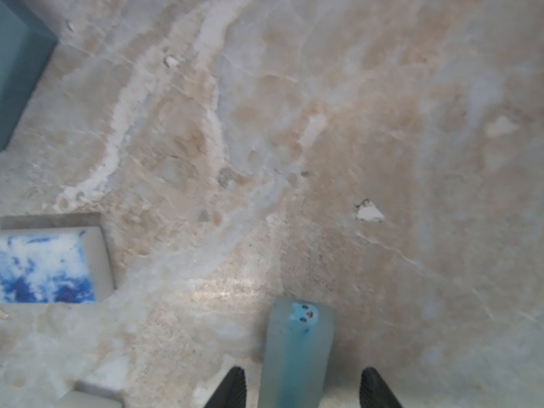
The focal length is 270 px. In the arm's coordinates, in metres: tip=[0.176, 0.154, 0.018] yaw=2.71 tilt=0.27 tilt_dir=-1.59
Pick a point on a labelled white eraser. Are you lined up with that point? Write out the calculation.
Labelled white eraser: pixel (36, 265)
Going straight down, the gripper lands at: (306, 384)
Gap right in the image ≈ -0.094 m
Gap up in the image ≈ 0.037 m
Image right, in the arm's axes = (cos(yaw), sin(yaw)) = (cos(2.71), sin(2.71)) = (-0.908, 0.418)
Image up, in the arm's axes = (-sin(yaw), cos(yaw)) = (-0.418, -0.908)
Move = gap right · image right + gap up · image up = -0.094 · (-0.908, 0.418) + 0.037 · (-0.418, -0.908) = (0.070, -0.073) m
Goal = tip + move = (0.176, 0.154) + (0.070, -0.073) = (0.246, 0.081) m
Length of the move = √(0.070² + (-0.073)²) = 0.101 m
Lined up (within 0.02 m)? 0.101 ≥ 0.02, so no
